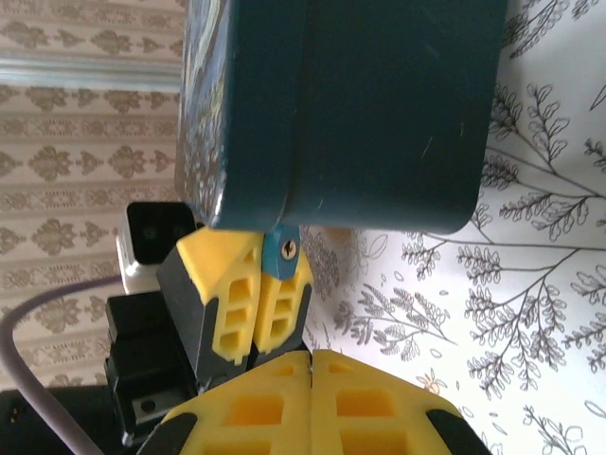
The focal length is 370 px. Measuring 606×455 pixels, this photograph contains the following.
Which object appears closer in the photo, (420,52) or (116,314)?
(420,52)

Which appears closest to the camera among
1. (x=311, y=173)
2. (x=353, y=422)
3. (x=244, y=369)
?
(x=353, y=422)

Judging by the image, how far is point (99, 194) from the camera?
72.2 centimetres

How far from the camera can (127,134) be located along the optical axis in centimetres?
75.7

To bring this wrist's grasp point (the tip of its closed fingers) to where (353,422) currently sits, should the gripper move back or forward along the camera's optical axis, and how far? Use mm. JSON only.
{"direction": "back", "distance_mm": 33}

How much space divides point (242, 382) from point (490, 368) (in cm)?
9.4

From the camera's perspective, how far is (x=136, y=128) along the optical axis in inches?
30.11

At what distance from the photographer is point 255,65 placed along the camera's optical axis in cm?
7.4

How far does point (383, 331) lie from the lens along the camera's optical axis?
188 mm

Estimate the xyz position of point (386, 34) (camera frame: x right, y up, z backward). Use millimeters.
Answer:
(19, 45, -86)

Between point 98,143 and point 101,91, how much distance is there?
4.43 inches

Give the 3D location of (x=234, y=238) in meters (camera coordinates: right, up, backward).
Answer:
(-0.029, -0.005, -0.150)

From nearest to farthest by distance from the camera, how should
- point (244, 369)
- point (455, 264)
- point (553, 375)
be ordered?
1. point (553, 375)
2. point (455, 264)
3. point (244, 369)

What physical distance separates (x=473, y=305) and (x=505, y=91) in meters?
0.07

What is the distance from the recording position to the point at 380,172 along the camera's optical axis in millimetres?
92

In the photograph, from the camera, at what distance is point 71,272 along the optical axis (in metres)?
0.69

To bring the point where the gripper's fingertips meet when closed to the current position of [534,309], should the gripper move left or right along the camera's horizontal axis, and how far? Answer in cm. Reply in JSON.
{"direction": "right", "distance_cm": 6.7}

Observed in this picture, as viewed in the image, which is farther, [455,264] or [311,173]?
[455,264]

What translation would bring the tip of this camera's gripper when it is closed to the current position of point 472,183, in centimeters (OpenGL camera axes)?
(4.7, 4.8, -1.2)

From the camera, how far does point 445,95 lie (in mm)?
96

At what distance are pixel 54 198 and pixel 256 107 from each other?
0.77m

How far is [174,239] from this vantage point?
0.736ft

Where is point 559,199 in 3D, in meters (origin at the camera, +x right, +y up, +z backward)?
(0.069, 0.008, -0.100)

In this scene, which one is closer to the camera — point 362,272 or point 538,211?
point 538,211

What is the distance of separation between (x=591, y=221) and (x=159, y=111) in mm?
831

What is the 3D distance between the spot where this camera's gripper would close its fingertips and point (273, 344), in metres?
0.09

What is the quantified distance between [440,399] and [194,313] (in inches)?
4.29
